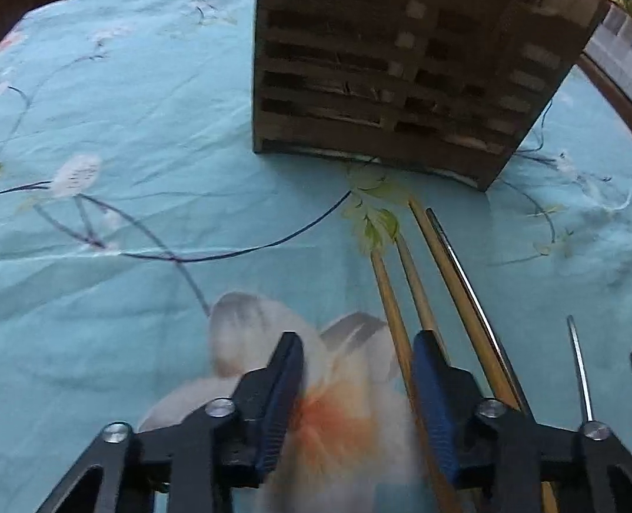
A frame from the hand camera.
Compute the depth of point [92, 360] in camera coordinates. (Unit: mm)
118mm
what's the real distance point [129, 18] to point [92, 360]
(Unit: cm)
32.1cm
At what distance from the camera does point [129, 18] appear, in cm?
26.4cm
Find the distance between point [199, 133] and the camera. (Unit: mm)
188mm
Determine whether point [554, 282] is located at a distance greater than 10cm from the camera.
yes
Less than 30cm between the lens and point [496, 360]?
yes
